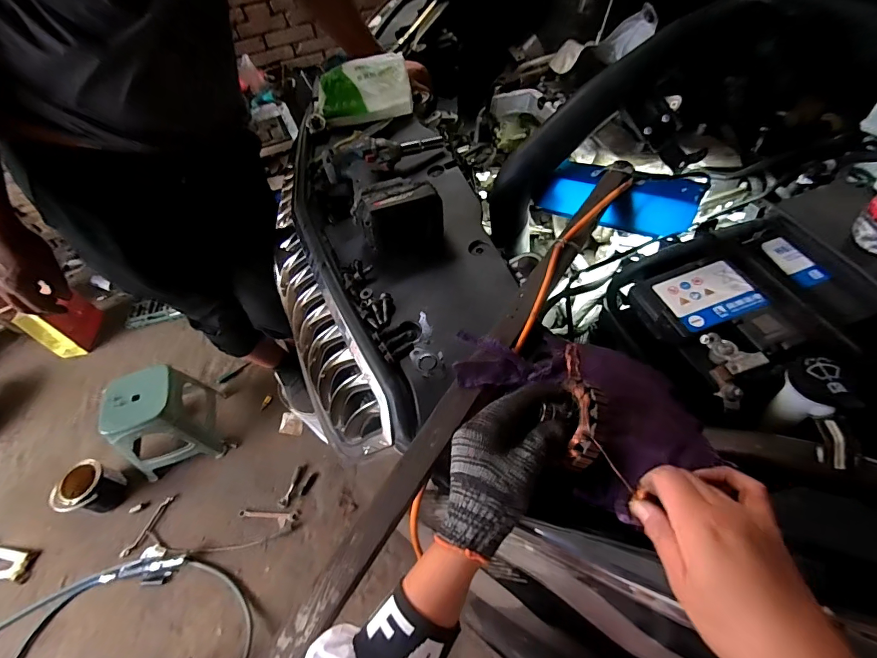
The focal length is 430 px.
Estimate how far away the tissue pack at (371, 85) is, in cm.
84.9
